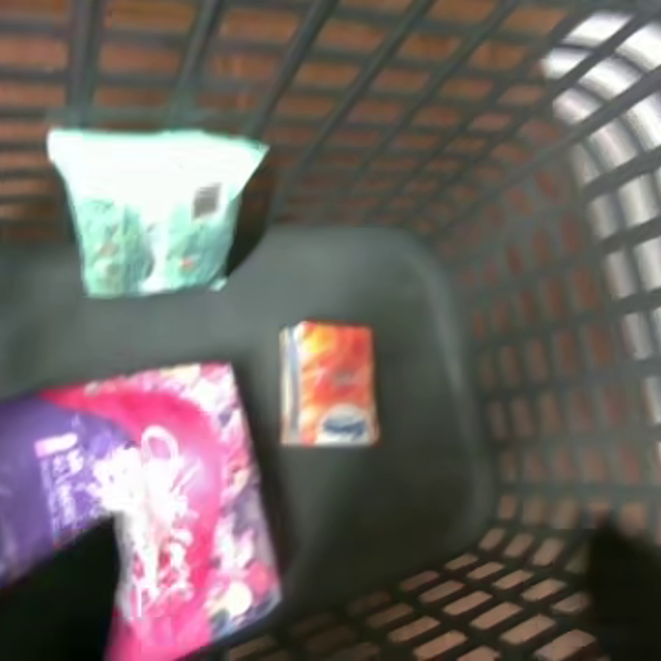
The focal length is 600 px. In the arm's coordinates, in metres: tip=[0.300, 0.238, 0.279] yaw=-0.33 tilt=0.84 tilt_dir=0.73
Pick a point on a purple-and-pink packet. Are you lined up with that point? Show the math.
Purple-and-pink packet: at (127, 496)
Where the gripper would land if lowered straight down: (135, 502)
Offset right in the image ≈ -0.003 m
Offset up in the image ≈ 0.002 m
Image right, in the arm's axes = (cos(yaw), sin(yaw)) = (cos(-0.33), sin(-0.33)) = (0.946, -0.324)
Image up, in the arm's axes = (-sin(yaw), cos(yaw)) = (0.324, 0.946)
Move = offset right * image right + offset up * image up = -0.003 * (0.946, -0.324) + 0.002 * (0.324, 0.946) = (-0.002, 0.003) m
Goal = tip + move = (0.300, 0.238) + (-0.002, 0.003) = (0.298, 0.241) m
Length of the move = sqrt((-0.002)^2 + 0.003^2) = 0.004 m
Lined up (within 0.02 m)? 0.004 < 0.02, so yes
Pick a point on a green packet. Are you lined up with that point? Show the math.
Green packet: at (156, 208)
Where the gripper would land if lowered straight down: (135, 502)
Offset right in the image ≈ -0.009 m, ignoring height (the point only appears right of the landing spot because of the viewpoint)
Offset up in the image ≈ 0.124 m
Image right, in the arm's axes = (cos(yaw), sin(yaw)) = (cos(-0.33), sin(-0.33)) = (0.946, -0.324)
Image up, in the arm's axes = (-sin(yaw), cos(yaw)) = (0.324, 0.946)
Move = offset right * image right + offset up * image up = -0.009 * (0.946, -0.324) + 0.124 * (0.324, 0.946) = (0.032, 0.120) m
Goal = tip + move = (0.300, 0.238) + (0.032, 0.120) = (0.332, 0.358) m
Length of the move = sqrt(0.032^2 + 0.120^2) = 0.124 m
Lined up (within 0.02 m)? 0.124 >= 0.02, so no
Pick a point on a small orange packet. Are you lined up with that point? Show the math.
Small orange packet: at (324, 382)
Where the gripper would land if lowered straight down: (135, 502)
Offset right in the image ≈ 0.107 m
Offset up in the image ≈ 0.068 m
Image right, in the arm's axes = (cos(yaw), sin(yaw)) = (cos(-0.33), sin(-0.33)) = (0.946, -0.324)
Image up, in the arm's axes = (-sin(yaw), cos(yaw)) = (0.324, 0.946)
Move = offset right * image right + offset up * image up = 0.107 * (0.946, -0.324) + 0.068 * (0.324, 0.946) = (0.123, 0.030) m
Goal = tip + move = (0.300, 0.238) + (0.123, 0.030) = (0.423, 0.268) m
Length of the move = sqrt(0.123^2 + 0.030^2) = 0.127 m
Lined up (within 0.02 m)? 0.127 >= 0.02, so no
